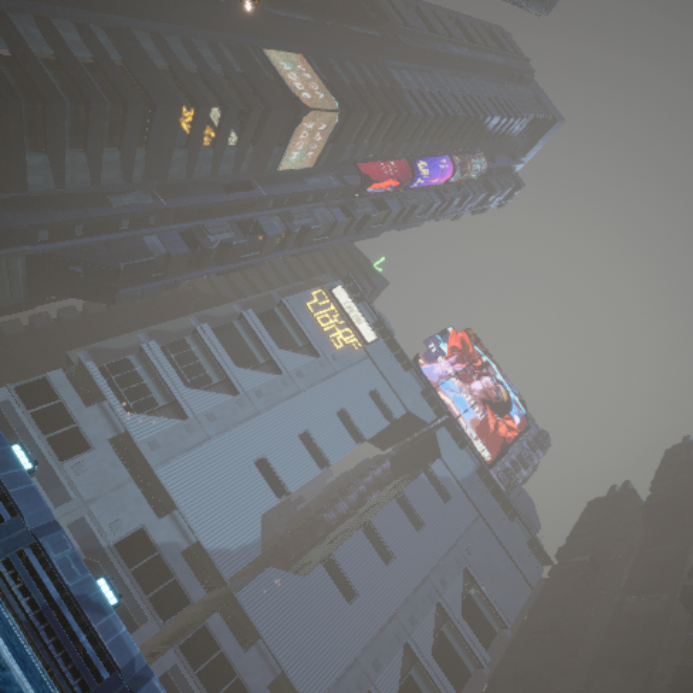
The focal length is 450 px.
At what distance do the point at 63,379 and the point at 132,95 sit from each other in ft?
81.0

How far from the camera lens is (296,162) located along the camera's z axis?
59.4 meters

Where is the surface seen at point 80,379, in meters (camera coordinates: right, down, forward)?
(-25.85, 3.58, 47.23)

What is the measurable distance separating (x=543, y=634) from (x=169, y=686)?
44842 mm

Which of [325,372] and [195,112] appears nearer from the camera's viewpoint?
[195,112]

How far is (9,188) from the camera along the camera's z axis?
4051cm

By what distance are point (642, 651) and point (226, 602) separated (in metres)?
44.1

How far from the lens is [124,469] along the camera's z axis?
41.4 metres

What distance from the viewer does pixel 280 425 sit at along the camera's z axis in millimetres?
50614

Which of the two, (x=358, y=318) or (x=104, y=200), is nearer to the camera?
(x=104, y=200)

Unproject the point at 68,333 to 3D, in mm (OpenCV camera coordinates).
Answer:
(-34622, -1284, 61408)

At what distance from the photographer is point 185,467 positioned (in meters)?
43.8

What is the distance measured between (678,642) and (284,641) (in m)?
41.2

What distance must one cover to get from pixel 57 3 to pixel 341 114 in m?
27.0

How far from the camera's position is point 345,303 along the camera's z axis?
211 feet

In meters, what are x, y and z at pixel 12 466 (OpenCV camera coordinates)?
(-11.51, 4.27, 16.63)

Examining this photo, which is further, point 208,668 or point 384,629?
point 384,629

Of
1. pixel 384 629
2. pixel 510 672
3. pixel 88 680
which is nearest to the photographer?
pixel 88 680

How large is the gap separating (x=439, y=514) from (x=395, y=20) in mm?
67574

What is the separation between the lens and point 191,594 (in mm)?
38446

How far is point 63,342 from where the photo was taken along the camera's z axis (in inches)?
2333

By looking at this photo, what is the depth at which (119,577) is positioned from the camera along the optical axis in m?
37.1

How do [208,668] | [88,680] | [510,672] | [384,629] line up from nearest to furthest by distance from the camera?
[88,680] → [208,668] → [384,629] → [510,672]
